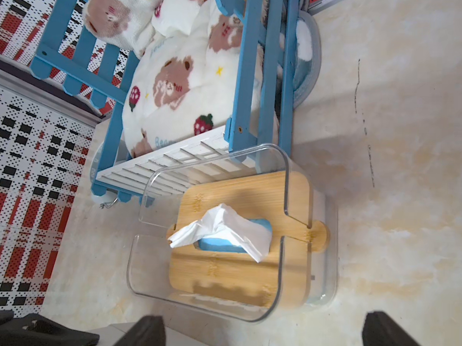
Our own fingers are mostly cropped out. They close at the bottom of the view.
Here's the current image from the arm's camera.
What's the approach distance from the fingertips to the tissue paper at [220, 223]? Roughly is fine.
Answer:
12 cm.
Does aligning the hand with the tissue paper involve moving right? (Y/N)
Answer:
N.
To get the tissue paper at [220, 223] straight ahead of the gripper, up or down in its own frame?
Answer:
Down.
